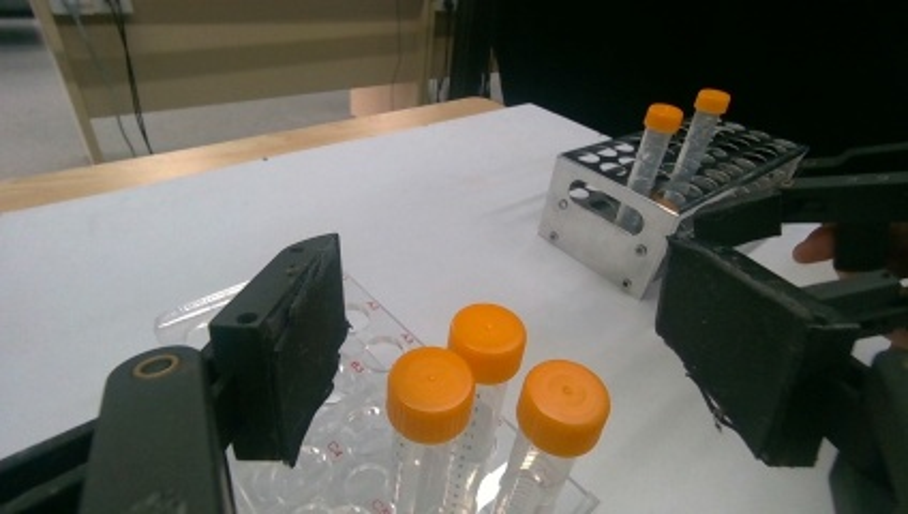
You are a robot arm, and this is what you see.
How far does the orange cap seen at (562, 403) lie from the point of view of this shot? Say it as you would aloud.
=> eleven centimetres
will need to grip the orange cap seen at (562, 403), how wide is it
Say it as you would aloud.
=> two centimetres
